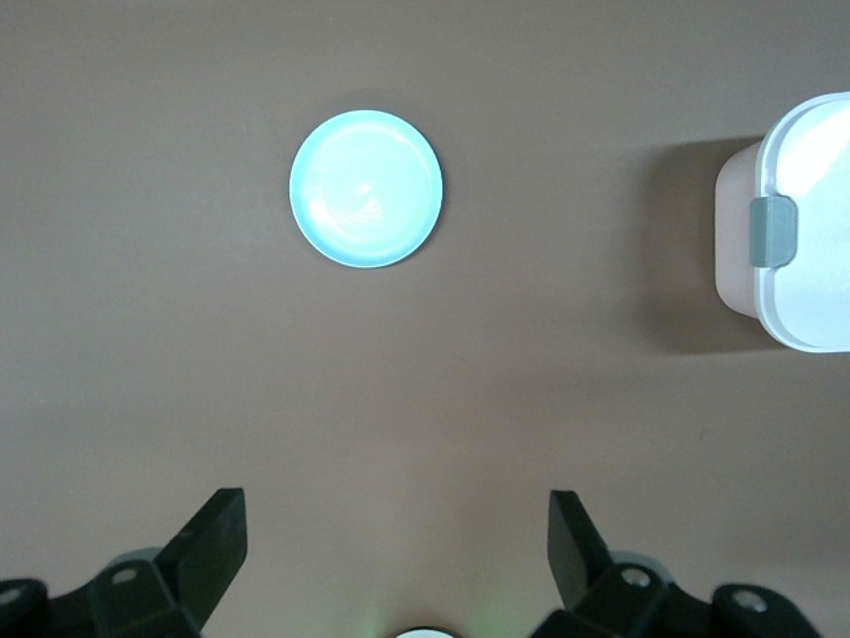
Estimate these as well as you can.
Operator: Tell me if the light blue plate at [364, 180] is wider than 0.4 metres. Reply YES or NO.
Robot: NO
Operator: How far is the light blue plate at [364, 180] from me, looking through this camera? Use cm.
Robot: 62.7 centimetres
